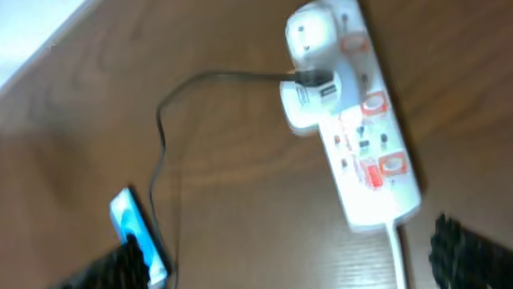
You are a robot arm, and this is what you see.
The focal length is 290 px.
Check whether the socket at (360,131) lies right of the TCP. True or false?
True

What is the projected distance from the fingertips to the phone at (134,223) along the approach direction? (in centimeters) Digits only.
30.1

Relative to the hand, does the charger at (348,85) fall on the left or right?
right

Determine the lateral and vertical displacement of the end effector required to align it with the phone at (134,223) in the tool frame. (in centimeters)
23.4 left, then 23.2 down

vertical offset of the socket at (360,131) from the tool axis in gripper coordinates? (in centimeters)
2.1 down

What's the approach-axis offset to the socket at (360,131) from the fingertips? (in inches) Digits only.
6.5

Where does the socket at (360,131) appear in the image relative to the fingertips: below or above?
Above

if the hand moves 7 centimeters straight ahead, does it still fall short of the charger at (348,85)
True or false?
True

